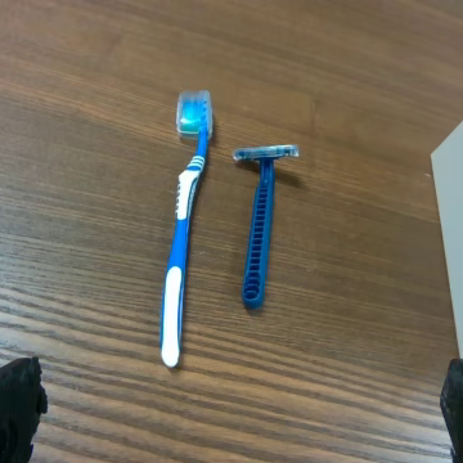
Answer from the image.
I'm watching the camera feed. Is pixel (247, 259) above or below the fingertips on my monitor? Above.
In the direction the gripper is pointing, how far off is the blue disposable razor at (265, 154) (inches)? About 7.9 in.
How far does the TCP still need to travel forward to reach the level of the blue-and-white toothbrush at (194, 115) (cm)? About 21.7 cm.
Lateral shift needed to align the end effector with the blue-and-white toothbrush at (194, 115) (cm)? 3.4 cm to the left.
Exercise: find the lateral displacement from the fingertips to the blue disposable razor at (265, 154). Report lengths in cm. 1.3 cm to the right.
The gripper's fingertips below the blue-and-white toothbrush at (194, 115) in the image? Yes.
